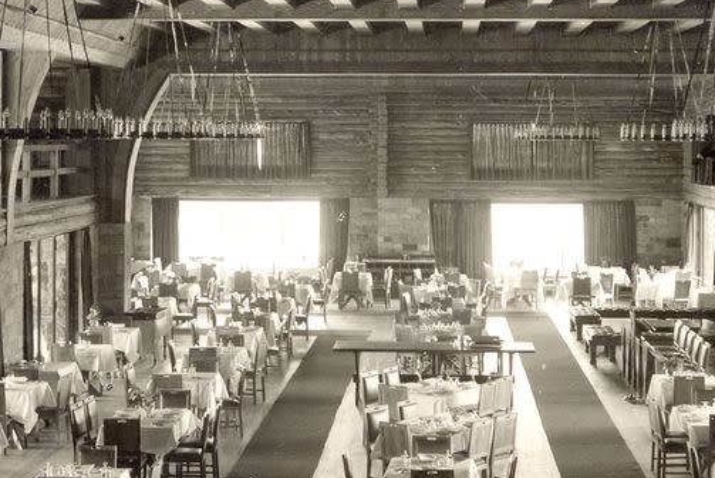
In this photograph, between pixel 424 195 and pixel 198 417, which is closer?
pixel 198 417

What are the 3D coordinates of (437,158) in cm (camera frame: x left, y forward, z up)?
(-175, 2936, 176)

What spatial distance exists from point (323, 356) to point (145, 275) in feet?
22.0

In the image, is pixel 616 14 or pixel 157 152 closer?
pixel 616 14

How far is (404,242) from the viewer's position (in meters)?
29.5

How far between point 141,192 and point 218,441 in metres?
15.3

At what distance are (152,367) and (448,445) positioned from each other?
9485mm

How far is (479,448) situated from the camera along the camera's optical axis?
12.8 metres

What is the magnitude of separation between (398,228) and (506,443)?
16651 mm

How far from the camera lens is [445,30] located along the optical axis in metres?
20.9

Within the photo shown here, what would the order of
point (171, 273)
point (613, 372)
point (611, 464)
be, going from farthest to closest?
point (171, 273) > point (613, 372) > point (611, 464)

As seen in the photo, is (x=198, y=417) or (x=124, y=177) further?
(x=124, y=177)

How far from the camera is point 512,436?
43.1 ft

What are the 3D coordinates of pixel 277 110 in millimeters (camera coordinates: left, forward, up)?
(1746, 29300, 2819)

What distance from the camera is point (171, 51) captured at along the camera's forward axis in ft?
69.6

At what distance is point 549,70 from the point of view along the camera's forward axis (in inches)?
836

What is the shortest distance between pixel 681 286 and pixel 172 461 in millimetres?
14865

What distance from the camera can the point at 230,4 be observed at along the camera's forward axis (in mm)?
16395

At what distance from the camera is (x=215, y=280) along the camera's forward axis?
89.0 feet

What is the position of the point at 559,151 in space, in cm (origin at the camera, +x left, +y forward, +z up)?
(-442, 2936, 192)

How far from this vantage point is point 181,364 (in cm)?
1956

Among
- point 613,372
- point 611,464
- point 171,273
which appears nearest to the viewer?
point 611,464

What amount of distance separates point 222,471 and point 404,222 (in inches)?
626
